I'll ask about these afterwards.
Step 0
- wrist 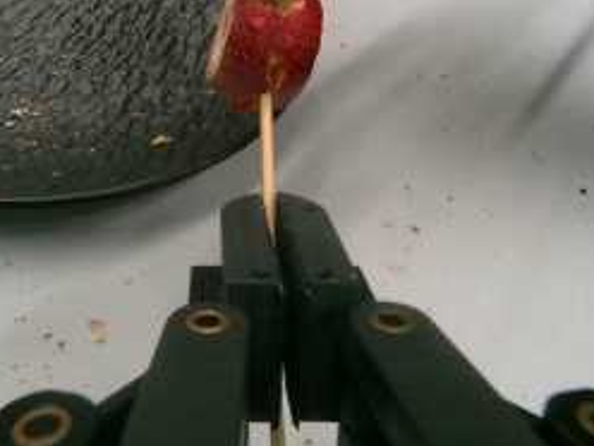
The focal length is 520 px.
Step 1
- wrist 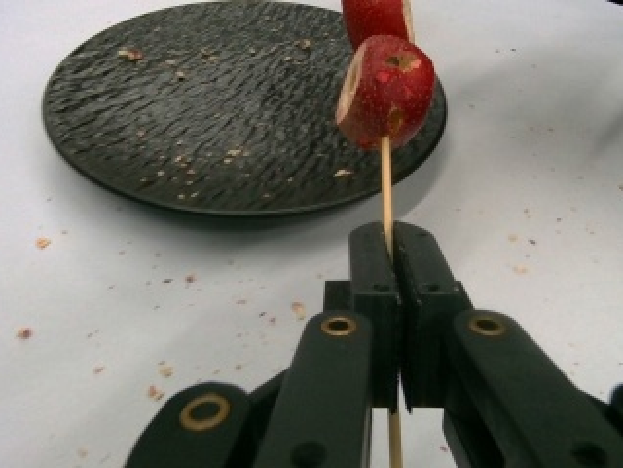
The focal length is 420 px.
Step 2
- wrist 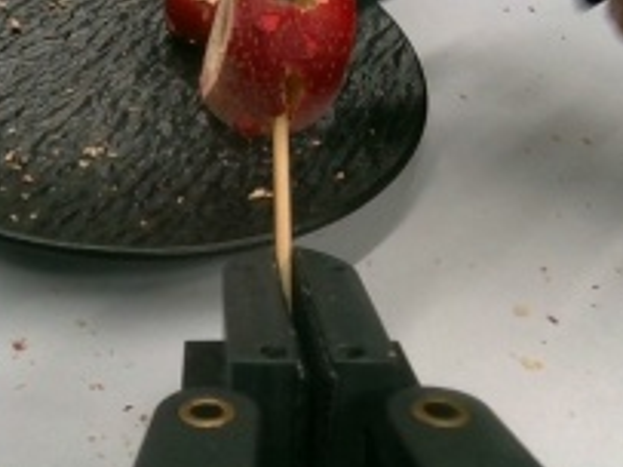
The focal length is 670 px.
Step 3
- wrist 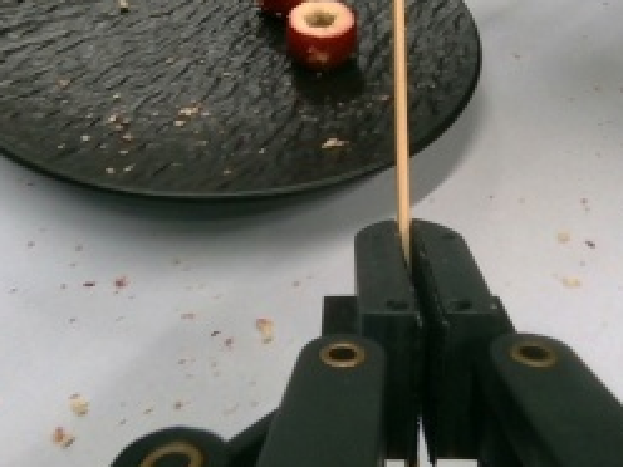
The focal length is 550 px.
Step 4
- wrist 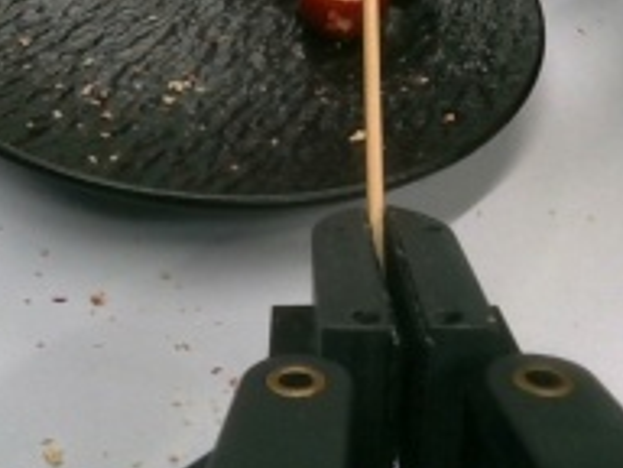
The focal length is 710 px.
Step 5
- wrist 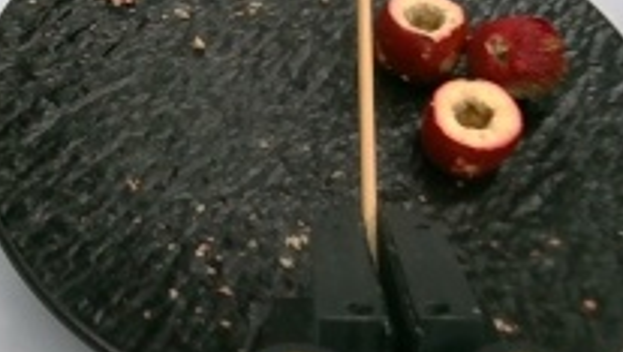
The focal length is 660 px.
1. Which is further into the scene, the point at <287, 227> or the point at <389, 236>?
point at <287, 227>
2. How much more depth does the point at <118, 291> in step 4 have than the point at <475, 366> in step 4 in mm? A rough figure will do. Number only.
95
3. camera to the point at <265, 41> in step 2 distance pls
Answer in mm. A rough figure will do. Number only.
101
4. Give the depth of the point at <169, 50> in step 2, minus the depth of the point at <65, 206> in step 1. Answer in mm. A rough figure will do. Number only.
58
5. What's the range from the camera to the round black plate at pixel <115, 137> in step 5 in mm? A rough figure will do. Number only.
184
